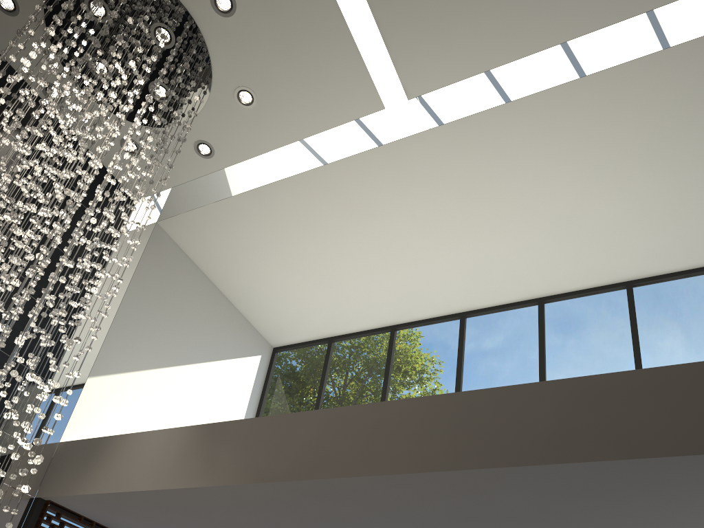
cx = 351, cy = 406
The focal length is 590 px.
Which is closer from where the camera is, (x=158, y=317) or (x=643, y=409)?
(x=643, y=409)

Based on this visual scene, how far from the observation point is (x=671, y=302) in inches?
225

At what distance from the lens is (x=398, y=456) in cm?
337

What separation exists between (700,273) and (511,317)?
5.96 feet

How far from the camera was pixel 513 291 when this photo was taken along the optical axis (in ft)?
21.0

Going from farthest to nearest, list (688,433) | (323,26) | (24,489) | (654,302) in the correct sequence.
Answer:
(654,302)
(323,26)
(24,489)
(688,433)

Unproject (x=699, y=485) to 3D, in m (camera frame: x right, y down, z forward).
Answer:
(1.70, 0.38, 2.90)

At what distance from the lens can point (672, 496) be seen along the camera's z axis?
10.0ft

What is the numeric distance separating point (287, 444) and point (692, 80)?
12.8ft

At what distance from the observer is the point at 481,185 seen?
209 inches

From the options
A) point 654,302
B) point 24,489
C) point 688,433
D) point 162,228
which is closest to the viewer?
point 688,433

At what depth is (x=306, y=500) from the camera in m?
3.87

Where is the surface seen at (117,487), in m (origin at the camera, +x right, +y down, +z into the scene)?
(-1.72, 0.60, 4.34)

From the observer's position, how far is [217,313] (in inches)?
276

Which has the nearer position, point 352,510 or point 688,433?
point 688,433

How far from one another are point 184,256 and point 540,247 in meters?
3.81

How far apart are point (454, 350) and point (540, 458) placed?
373cm

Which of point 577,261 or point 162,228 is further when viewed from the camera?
point 162,228

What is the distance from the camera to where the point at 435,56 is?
14.4ft

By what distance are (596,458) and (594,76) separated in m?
3.13

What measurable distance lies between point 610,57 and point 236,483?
3972 mm

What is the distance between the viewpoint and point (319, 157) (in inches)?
209

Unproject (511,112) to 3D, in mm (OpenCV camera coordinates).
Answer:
(1262, -2321, 4681)
